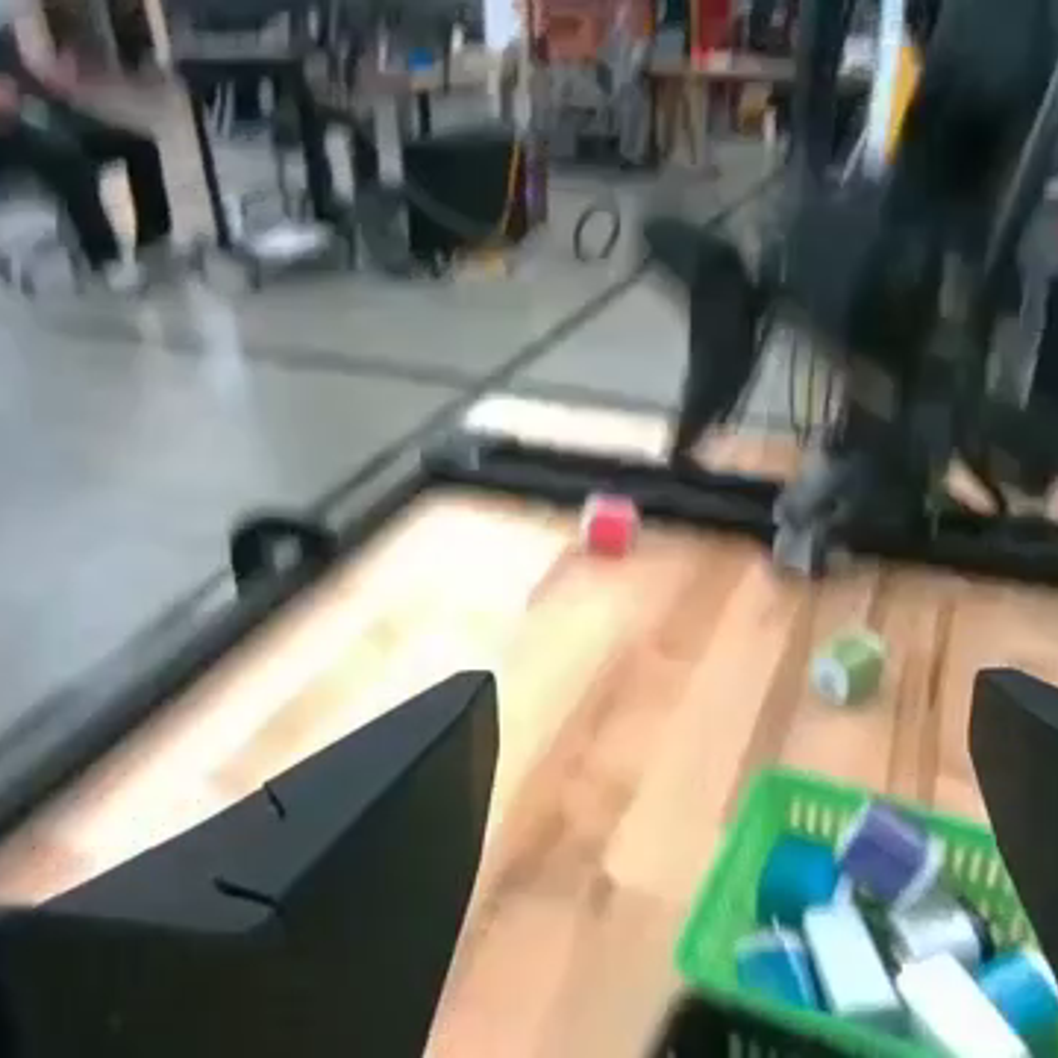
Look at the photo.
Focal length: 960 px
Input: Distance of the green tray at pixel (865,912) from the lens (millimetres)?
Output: approx. 384 millimetres
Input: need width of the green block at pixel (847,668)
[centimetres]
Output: approx. 4.2 centimetres
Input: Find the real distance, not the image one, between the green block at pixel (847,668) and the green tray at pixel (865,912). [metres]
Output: approx. 0.174 metres
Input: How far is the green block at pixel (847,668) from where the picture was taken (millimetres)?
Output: approx. 538 millimetres
